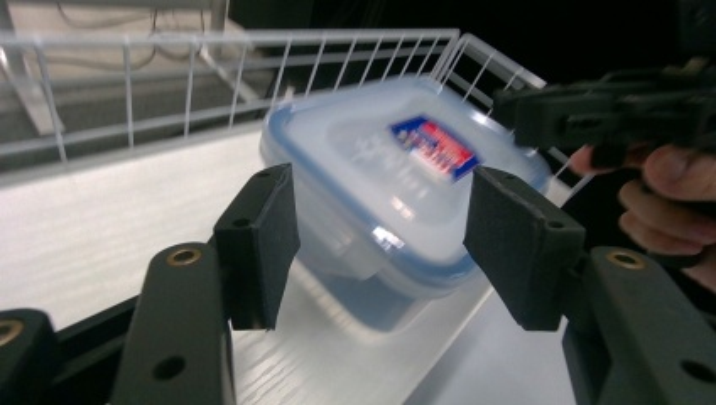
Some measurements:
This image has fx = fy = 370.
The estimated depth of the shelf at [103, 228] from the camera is 34.3 cm.
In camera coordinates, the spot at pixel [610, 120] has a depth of 16.4 cm.
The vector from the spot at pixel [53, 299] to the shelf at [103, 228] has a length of 7.6 cm.
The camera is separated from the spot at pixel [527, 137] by 17.5 cm.
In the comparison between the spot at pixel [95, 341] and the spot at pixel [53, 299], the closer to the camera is the spot at pixel [95, 341].
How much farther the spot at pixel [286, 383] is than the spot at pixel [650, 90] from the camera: 9.3 cm.
